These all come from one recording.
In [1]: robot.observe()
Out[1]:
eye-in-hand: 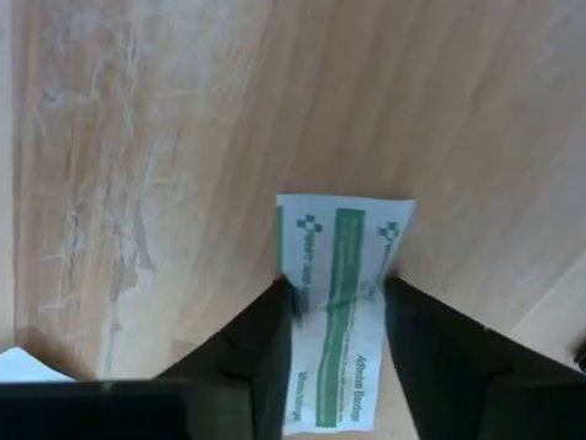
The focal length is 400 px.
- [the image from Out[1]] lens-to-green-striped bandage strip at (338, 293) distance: 98 mm
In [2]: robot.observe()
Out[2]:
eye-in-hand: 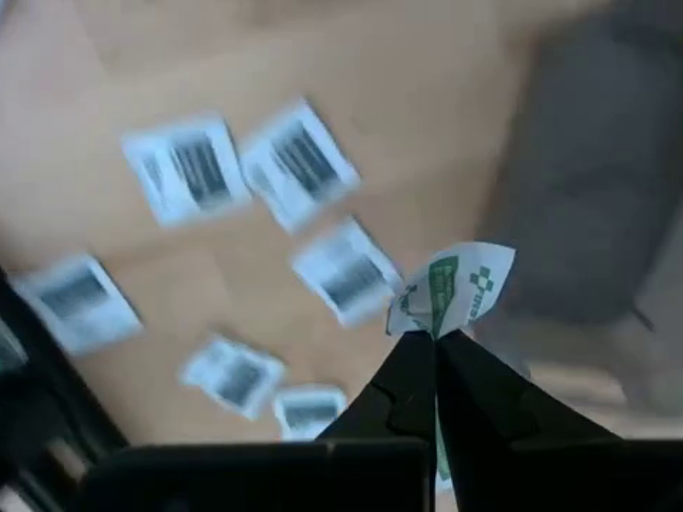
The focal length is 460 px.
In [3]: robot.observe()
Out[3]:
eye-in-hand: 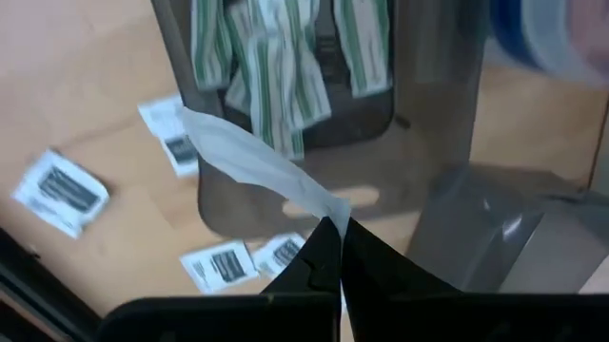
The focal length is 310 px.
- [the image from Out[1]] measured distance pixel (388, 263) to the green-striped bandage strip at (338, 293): 15 mm
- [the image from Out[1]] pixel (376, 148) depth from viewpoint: 79 mm
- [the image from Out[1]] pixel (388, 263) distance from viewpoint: 93 mm
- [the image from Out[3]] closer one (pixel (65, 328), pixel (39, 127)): pixel (39, 127)
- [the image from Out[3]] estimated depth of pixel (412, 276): 64 mm
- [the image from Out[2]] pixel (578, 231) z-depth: 270 mm
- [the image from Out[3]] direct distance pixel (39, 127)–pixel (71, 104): 29 mm
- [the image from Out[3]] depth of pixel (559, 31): 124 mm
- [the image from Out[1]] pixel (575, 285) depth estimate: 96 mm
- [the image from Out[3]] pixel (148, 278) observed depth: 270 mm
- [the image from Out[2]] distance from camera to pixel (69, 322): 297 mm
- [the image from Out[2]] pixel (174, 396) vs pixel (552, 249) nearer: pixel (552, 249)
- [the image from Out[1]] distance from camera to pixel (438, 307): 84 mm
